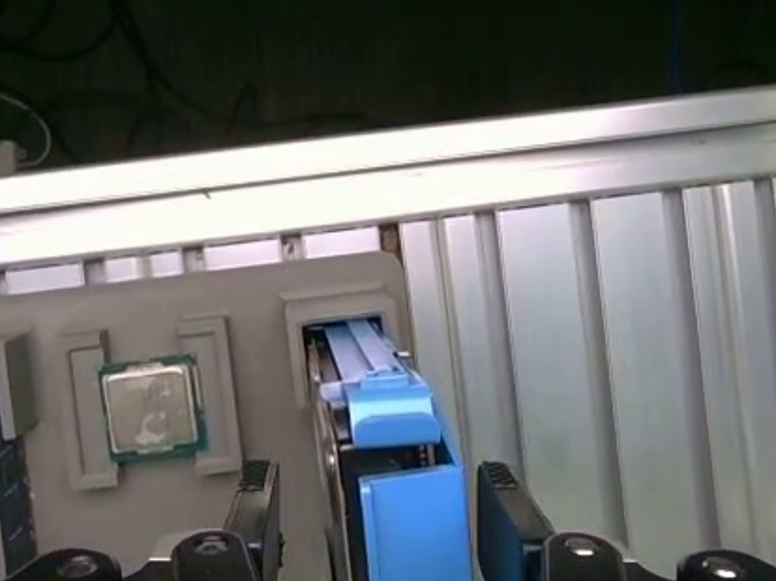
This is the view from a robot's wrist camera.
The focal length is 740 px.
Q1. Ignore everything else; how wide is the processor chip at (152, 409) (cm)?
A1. Approx. 3.6 centimetres.

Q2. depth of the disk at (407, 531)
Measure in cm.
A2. Approx. 14.3 centimetres.

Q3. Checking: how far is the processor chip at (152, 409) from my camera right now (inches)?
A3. Approx. 11.0 inches.

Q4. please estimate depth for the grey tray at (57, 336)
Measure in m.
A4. Approx. 0.286 metres.

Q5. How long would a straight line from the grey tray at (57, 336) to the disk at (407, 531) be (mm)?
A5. Approx. 188 millimetres.

